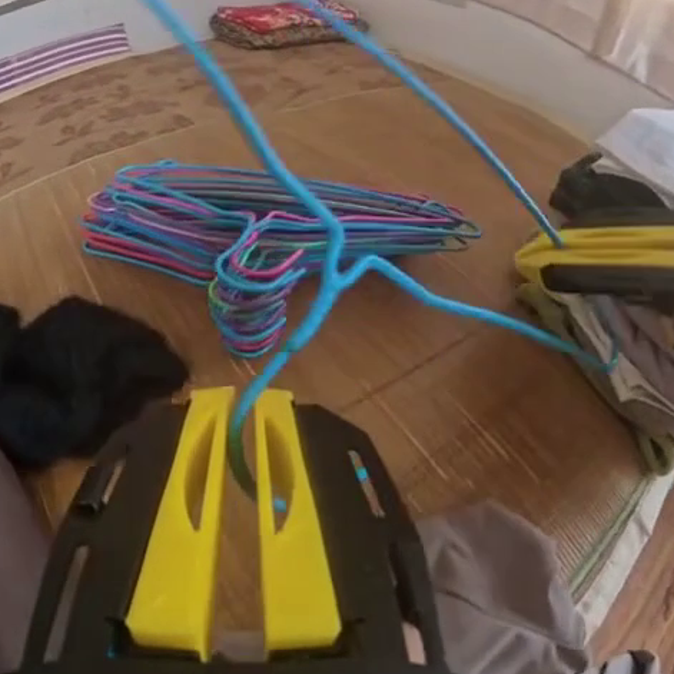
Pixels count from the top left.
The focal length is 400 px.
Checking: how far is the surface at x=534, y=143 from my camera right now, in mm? 968 millimeters
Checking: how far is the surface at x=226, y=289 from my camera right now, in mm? 328 millimeters
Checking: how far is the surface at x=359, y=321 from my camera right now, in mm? 481 millimeters
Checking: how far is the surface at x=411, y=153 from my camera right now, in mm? 814 millimeters
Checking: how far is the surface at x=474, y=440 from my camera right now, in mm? 399 millimeters
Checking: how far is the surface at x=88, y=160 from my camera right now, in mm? 696 millimeters
